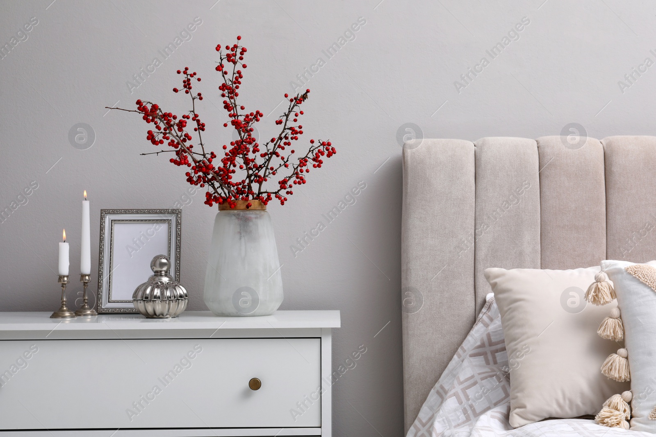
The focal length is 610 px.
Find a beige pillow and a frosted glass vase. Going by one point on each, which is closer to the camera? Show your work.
Beige pillow: at (553, 343), depth ≈ 128.4 cm
Frosted glass vase: at (243, 263), depth ≈ 146.7 cm
Comparison: 128.4 < 146.7
Closer: beige pillow
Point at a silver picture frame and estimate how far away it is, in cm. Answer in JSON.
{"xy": [134, 252], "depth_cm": 157.8}
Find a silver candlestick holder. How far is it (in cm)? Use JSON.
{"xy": [64, 306], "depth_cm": 151.0}
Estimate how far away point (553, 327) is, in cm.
129.6
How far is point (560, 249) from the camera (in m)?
1.537
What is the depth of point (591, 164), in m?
1.541
